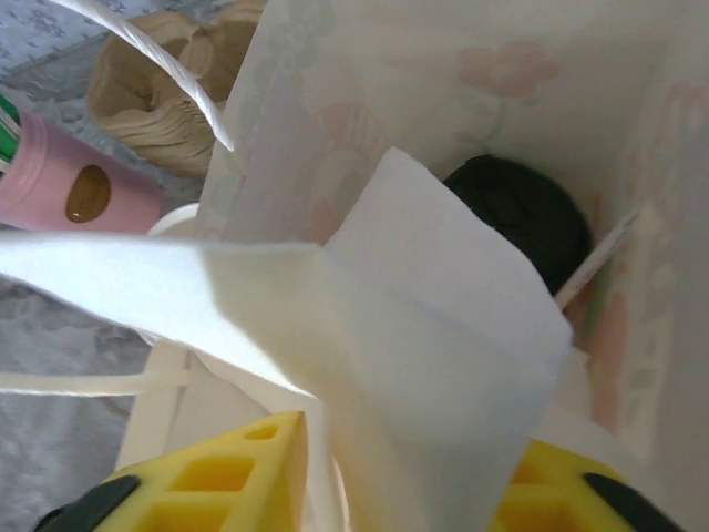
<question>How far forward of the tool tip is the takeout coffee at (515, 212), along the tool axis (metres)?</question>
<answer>It's 0.131 metres.</answer>
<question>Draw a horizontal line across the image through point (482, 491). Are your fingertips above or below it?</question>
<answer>The fingertips appear above point (482, 491) in the image.</answer>
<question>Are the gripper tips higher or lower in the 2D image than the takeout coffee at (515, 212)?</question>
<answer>The gripper tips are lower in the 2D image.</answer>
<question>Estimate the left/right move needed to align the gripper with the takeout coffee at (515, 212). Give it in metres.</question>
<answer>Looks like 0.077 metres right.</answer>
